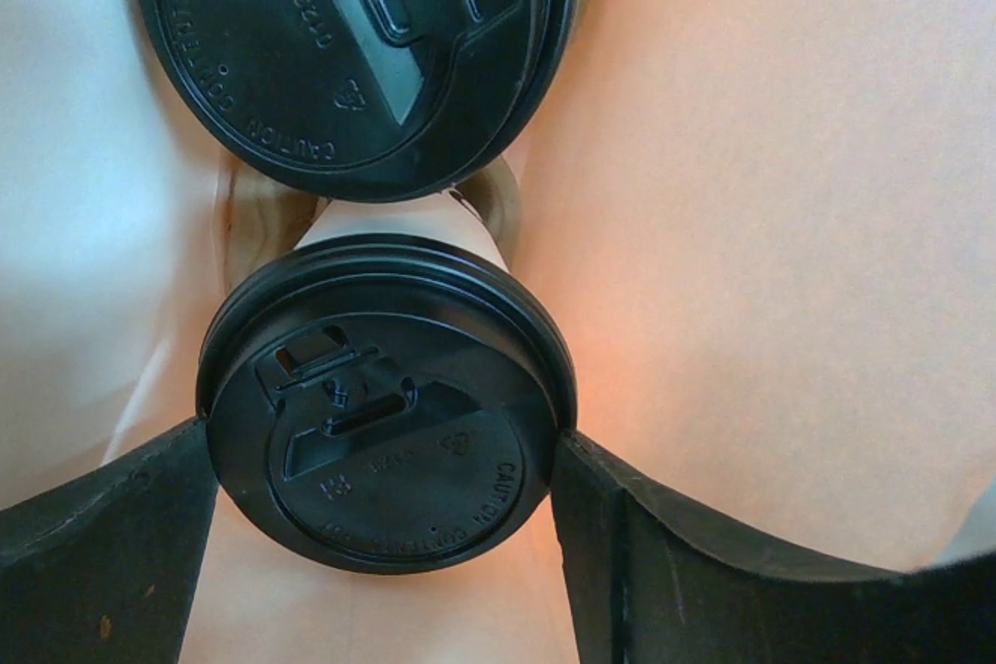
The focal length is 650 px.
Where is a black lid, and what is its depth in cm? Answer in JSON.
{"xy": [385, 374], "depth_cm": 12.9}
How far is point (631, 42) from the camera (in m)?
0.193
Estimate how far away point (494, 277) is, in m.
0.136
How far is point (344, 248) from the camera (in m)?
0.132
